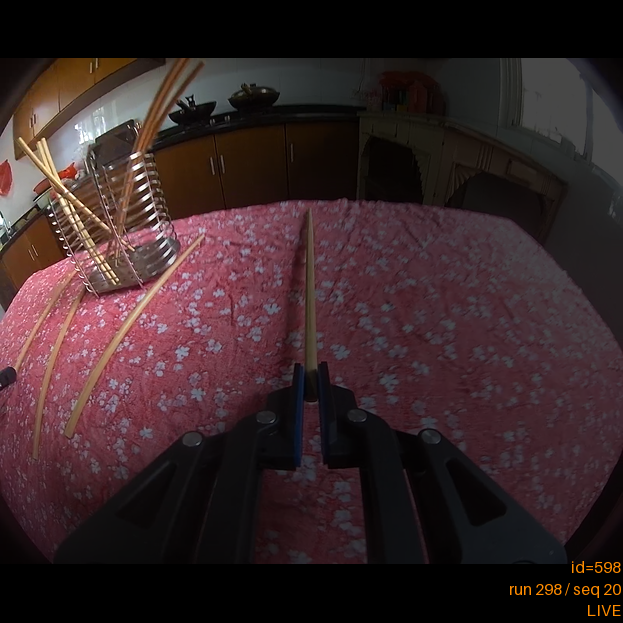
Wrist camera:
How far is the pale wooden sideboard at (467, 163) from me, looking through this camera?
The camera is 45.7 cm from the pale wooden sideboard at (467, 163).
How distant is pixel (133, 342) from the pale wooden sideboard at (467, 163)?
I get 78.3 cm.
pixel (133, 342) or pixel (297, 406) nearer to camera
The closer one is pixel (297, 406).
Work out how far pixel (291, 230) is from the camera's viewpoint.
Estimated at 26.3 cm.
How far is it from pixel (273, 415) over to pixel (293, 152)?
About 129.7 cm.
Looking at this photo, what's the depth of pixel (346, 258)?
Somewhere near 22.4 cm.
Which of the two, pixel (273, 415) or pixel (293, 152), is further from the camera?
Pixel (293, 152) is the more distant one.
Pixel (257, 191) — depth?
Close to 117.6 cm.
